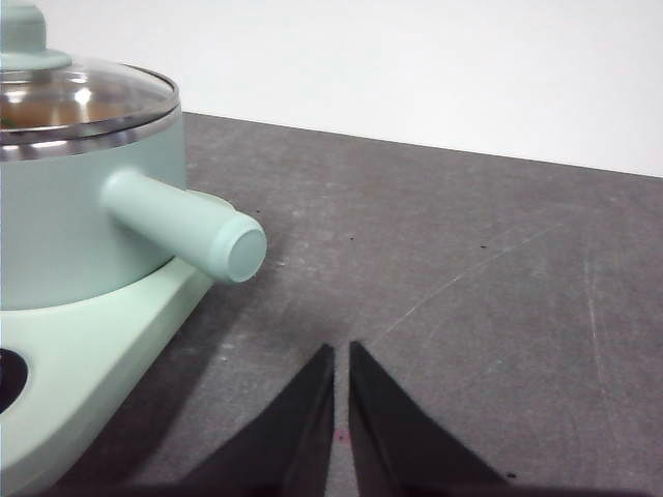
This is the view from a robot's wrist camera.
After a top-bottom mirror of this image, would the handle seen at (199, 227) sit in the left or right half?
a: right b: left
b
If the handle should be pushed toward the lid, do the fingers go on its left or right side in the camera image?
a: left b: right
b
If the picture were mirrored top-to-bottom, would the lid then sit nearer the top edge than the handle?
a: no b: yes
a
If the image were cropped to keep only x >= width / 2, would the lid be cut out?
a: no b: yes
b
